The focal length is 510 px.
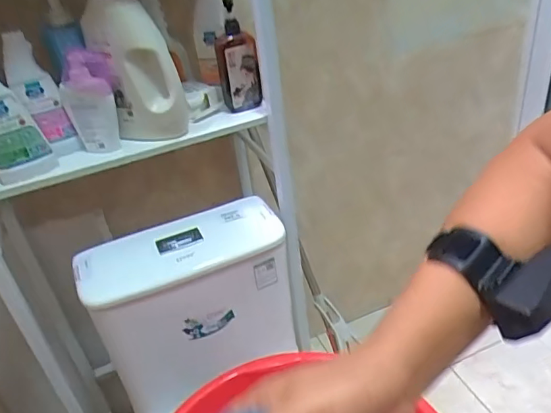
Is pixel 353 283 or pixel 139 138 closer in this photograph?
pixel 139 138

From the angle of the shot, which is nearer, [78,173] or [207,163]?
[78,173]

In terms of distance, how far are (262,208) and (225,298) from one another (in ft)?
0.628

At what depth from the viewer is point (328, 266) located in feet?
5.183

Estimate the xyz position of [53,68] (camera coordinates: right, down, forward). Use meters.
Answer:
(-0.378, -0.235, 0.865)

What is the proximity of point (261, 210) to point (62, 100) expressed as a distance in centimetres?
41.3

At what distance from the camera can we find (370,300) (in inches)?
68.78

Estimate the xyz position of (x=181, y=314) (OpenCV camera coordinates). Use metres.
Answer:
(-0.172, 0.197, 0.926)

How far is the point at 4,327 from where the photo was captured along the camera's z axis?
1265 mm

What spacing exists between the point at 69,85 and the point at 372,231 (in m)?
1.060

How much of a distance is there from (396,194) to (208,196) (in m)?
0.600

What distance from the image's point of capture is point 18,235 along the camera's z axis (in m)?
1.092

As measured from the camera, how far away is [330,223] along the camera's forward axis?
1.498 meters

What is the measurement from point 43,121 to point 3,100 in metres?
0.081

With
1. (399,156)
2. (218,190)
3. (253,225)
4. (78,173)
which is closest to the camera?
(78,173)

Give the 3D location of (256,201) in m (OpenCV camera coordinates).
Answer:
(-0.040, -0.010, 1.052)

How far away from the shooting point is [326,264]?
1.576m

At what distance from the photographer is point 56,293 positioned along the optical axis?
1.238 m

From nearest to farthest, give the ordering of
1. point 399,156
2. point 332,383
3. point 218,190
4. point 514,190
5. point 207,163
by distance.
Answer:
1. point 332,383
2. point 514,190
3. point 207,163
4. point 218,190
5. point 399,156

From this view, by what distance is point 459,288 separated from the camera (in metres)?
0.338

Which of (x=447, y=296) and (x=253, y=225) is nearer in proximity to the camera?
(x=447, y=296)

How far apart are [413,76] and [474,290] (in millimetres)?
1151

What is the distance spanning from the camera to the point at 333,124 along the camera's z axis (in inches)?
51.50
